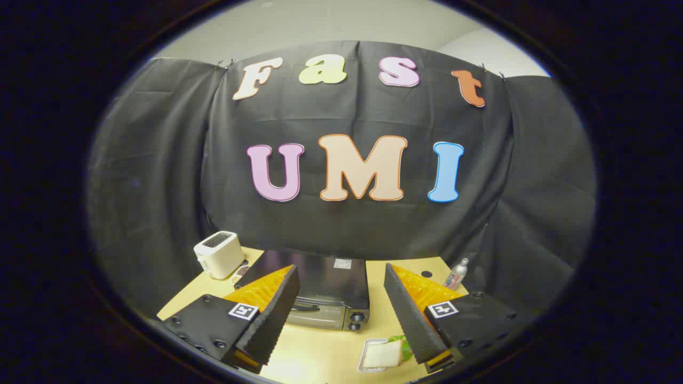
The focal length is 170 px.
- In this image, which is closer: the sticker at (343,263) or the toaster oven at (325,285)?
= toaster oven
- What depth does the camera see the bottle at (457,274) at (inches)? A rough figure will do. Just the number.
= 19
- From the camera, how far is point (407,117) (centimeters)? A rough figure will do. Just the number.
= 62
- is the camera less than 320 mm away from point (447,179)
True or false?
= False.
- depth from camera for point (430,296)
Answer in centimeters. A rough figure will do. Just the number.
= 8
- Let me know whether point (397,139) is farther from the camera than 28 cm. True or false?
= True.
